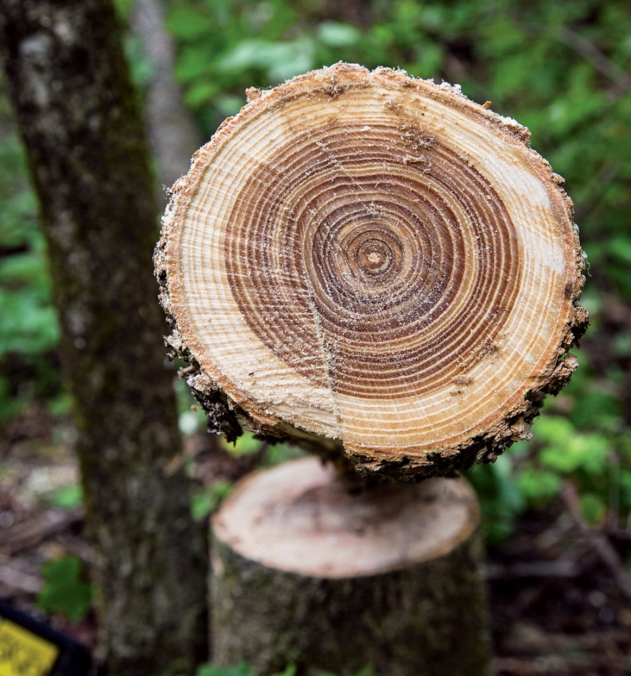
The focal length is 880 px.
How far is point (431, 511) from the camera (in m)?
0.513
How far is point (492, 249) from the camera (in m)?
0.383
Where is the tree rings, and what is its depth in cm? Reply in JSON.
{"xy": [373, 270], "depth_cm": 39.1}
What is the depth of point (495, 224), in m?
0.383
